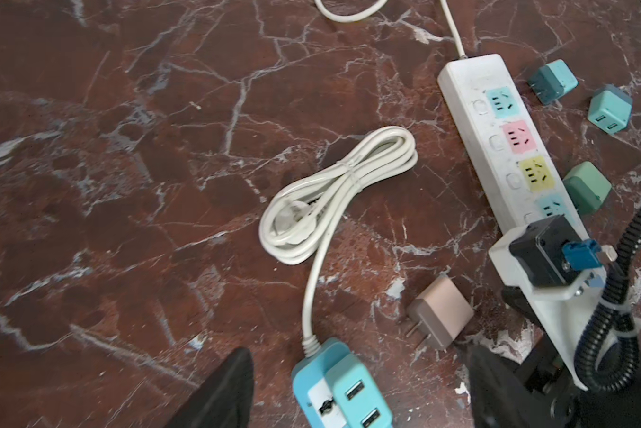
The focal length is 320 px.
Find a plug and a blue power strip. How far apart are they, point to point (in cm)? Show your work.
Plug: pixel (359, 396), depth ≈ 20.2 cm
Blue power strip: pixel (324, 423), depth ≈ 23.3 cm
Gap across the image ≈ 4.5 cm
Depth gap = 23.3 - 20.2 = 3.1 cm
Straight-line distance = √(gap across the image² + depth gap²) = √(4.5² + 3.1²) = 5.5 cm
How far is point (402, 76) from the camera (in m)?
0.38
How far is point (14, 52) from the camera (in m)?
0.30
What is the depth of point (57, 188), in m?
0.27
